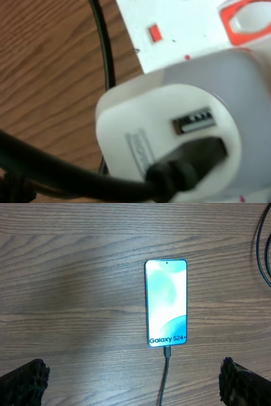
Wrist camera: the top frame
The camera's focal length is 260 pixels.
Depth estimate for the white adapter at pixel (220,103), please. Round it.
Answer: 7cm.
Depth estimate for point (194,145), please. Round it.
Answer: 7cm.
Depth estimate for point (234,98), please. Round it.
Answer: 7cm.
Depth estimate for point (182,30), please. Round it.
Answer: 11cm.
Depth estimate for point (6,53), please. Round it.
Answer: 22cm.
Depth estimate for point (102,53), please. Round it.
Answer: 16cm.
